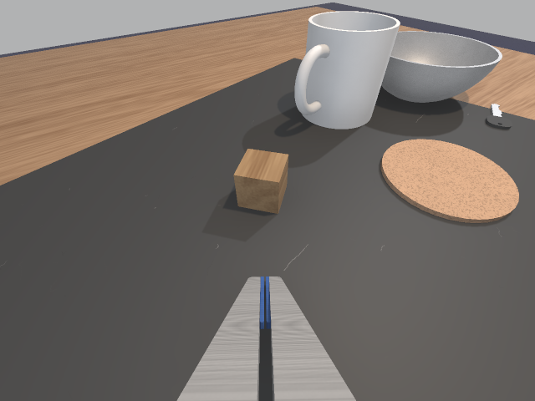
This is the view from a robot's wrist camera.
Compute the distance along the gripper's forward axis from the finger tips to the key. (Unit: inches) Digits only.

5.8

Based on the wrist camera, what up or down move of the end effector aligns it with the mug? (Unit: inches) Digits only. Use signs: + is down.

-5.4

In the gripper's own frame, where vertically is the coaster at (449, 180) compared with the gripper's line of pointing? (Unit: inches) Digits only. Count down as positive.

-1.8

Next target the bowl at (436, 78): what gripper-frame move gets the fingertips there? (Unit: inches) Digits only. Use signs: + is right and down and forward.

(6.8, -5.3, 5.5)

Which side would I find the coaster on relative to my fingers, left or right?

right

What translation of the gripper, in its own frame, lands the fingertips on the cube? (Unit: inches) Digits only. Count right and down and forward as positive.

(-0.1, -2.0, 1.3)

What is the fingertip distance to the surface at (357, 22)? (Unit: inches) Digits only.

10.6

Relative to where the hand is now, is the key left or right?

right

